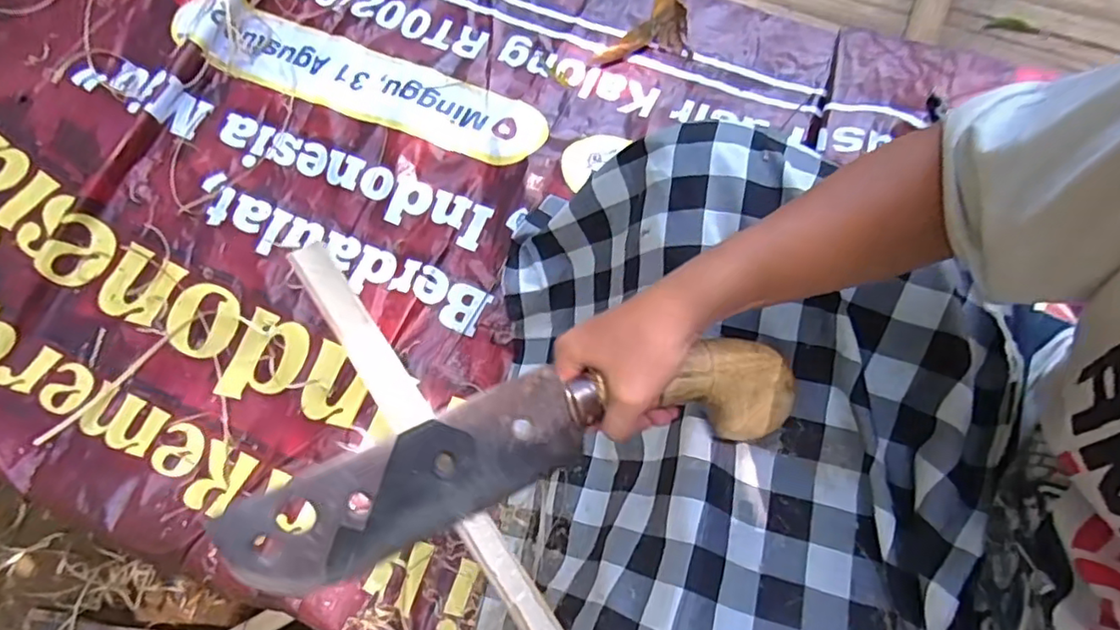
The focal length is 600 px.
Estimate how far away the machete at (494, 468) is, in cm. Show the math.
Edges: (218, 550), (784, 356)
Real span ~ 39.1 cm
Span in the image = sqrt((784 - 218)**2 + (550 - 356)**2) = 598 px
Depth = focal length * real span / span in the image = 600 * 39.1 / 598 = 39.2 cm
